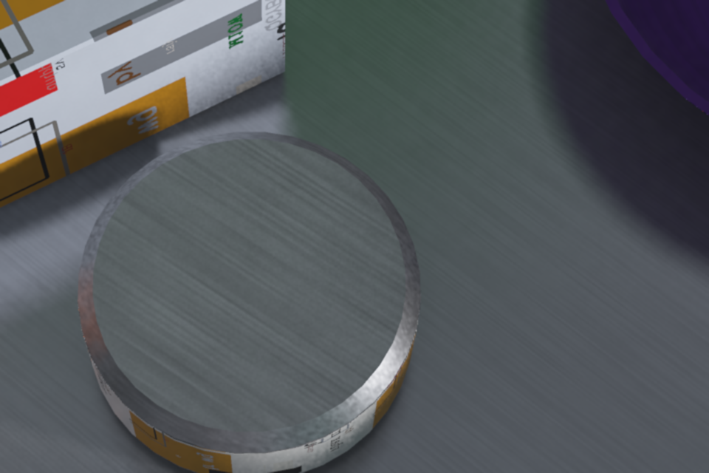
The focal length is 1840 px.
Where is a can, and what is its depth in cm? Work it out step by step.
Pixel: (249, 304)
Edges: (77, 302), (420, 302)
Apparent span = 420 - 77 = 343 px
Physical span ≈ 8.4 cm
Depth = focal length · physical span / apparent span = 1840 · 8.4 / 343 = 45.1 cm
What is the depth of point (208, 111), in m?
0.51
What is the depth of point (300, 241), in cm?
45.6
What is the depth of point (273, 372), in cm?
44.2
